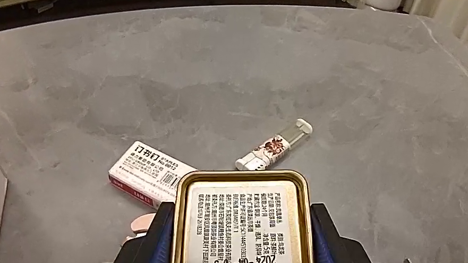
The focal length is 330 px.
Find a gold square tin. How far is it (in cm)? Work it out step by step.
Pixel: (243, 236)
Endpoints: (172, 242), (312, 241)
Apparent span = sqrt((312 - 172)^2 + (242 - 241)^2) = 140 px
True span ≈ 4.4 cm
Distance = focal length * true span / apparent span = 330 * 4.4 / 140 = 10.4 cm
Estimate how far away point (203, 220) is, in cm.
10.4
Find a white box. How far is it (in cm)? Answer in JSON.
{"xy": [146, 174], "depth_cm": 22.7}
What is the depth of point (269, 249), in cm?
9.7
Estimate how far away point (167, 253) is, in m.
0.094
